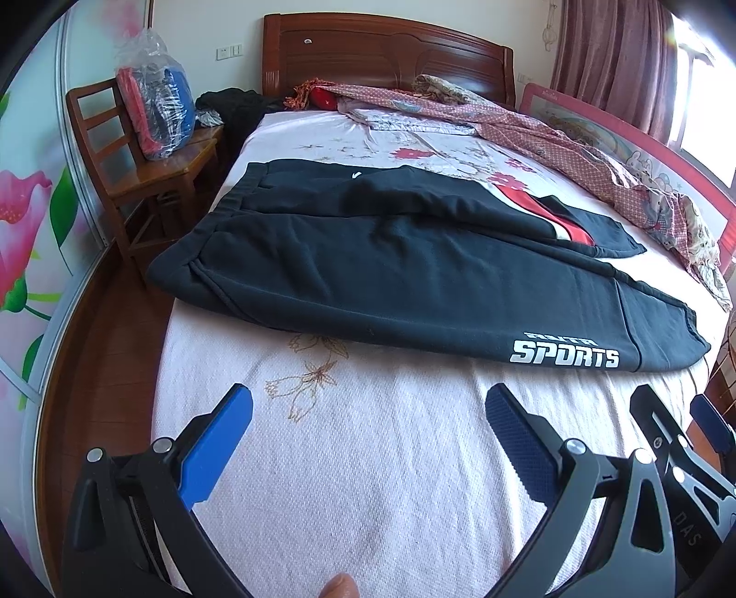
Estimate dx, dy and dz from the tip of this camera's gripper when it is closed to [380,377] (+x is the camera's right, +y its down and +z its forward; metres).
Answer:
(0.010, 0.014, 0.068)

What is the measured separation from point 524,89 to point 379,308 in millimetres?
2326

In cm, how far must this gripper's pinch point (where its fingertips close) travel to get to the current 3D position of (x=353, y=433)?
6.0

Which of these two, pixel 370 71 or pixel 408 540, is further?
pixel 370 71

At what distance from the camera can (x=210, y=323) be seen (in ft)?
0.713

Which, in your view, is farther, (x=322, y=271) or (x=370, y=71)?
(x=370, y=71)

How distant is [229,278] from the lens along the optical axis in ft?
0.772

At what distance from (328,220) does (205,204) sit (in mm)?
851

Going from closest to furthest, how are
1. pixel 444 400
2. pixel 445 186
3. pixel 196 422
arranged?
1. pixel 196 422
2. pixel 444 400
3. pixel 445 186

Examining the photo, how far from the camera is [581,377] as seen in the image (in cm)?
20.6

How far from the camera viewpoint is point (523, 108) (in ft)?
4.871

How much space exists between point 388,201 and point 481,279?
0.142 metres

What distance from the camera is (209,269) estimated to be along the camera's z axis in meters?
0.237

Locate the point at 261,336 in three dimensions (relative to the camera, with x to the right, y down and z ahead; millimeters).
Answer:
(-85, 22, 215)

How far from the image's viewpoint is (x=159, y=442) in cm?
6.3

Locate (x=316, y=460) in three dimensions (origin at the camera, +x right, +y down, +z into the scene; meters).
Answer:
(-0.031, 0.093, 0.155)

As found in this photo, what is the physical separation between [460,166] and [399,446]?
1.970ft

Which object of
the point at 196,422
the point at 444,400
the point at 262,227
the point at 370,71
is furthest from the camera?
the point at 370,71

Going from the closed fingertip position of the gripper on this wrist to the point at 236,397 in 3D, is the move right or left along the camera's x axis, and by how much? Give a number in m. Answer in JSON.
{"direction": "left", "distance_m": 0.050}

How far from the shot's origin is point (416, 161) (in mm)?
541

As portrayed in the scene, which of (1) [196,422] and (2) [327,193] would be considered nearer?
(1) [196,422]

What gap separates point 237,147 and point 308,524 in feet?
4.582

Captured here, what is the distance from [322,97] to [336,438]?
1351 mm

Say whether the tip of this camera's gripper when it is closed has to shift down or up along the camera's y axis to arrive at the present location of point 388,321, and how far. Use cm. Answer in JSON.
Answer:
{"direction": "up", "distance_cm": 2.5}

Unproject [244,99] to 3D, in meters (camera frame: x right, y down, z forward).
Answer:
(-0.625, -1.060, 1.038)

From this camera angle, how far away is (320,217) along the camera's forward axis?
0.308 metres

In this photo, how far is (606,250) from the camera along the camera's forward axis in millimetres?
354
